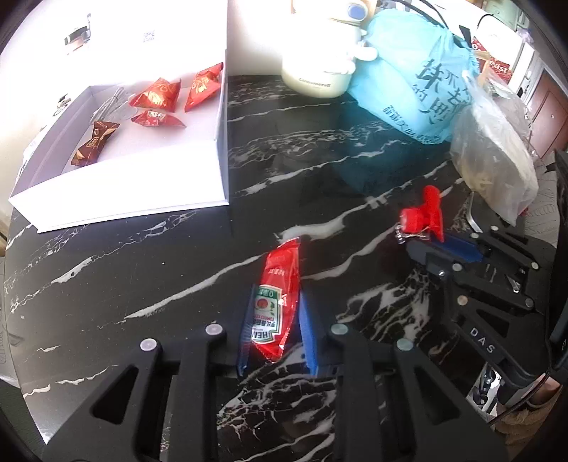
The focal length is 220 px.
Operator: What depth would a depth sensor at the camera report for the point at (432, 143)? (Unit: cm)
Robot: I'd say 24.0 cm.
Operator: what's the real distance the point at (315, 348) to the point at (400, 138)
(Unit: cm)
Robot: 27.4 cm
Operator: Estimate the camera's range to the point at (264, 244). (Unit: cm)
Robot: It's roughly 14.8 cm from the lens.
Operator: Find the real distance, not the image one, between the point at (264, 244) and the point at (312, 301). (Unit: cm)
Robot: Around 5.9 cm.
